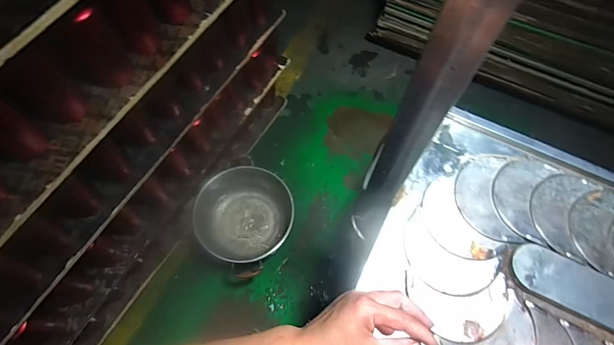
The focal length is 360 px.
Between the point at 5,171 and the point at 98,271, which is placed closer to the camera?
the point at 5,171

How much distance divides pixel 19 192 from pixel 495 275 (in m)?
0.848

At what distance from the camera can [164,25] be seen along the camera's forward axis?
0.767 metres

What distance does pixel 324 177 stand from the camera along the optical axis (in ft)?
4.841

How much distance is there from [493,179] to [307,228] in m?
0.771

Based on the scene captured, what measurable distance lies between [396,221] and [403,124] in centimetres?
25.3

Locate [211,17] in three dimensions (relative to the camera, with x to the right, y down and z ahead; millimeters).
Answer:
(-211, -344, 806)

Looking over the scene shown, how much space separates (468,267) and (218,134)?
804 mm

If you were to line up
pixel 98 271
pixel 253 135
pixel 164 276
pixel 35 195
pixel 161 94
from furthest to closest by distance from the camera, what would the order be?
pixel 253 135, pixel 164 276, pixel 98 271, pixel 161 94, pixel 35 195

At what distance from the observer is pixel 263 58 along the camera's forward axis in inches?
49.43

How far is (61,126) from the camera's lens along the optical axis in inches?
26.51

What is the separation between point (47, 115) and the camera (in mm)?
657

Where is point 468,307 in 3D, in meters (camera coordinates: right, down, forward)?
(0.285, 0.238, 0.641)

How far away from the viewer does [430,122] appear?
45.7 cm

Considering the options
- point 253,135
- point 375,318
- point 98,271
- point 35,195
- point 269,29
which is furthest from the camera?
point 253,135

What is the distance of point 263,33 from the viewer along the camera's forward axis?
1.086 meters

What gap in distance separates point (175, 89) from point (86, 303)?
1.997ft

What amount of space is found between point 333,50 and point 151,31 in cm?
109.5

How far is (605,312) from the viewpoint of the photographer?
63.4 centimetres

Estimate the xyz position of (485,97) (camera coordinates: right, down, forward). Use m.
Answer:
(0.812, -0.342, 1.654)

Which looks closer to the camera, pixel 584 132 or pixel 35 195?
pixel 35 195

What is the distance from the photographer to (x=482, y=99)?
166.6 centimetres

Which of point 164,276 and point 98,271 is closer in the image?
point 98,271
